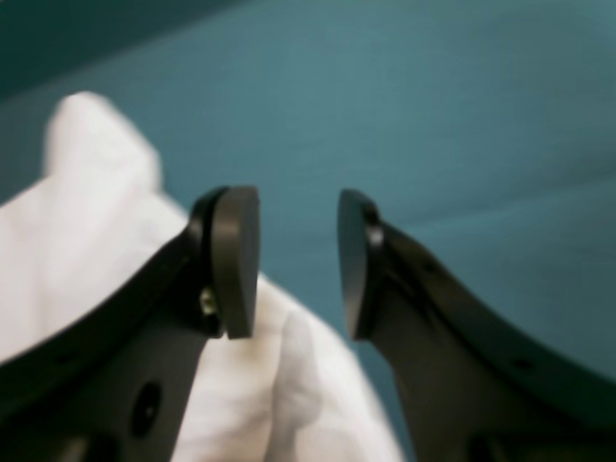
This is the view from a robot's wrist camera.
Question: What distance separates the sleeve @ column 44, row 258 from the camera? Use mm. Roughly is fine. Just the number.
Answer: 203

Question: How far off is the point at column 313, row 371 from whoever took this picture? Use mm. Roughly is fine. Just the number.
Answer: 172

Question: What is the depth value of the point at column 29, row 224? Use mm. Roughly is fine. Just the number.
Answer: 213

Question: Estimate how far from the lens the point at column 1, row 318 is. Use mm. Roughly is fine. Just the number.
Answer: 203

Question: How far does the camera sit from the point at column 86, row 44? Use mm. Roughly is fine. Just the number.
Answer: 233

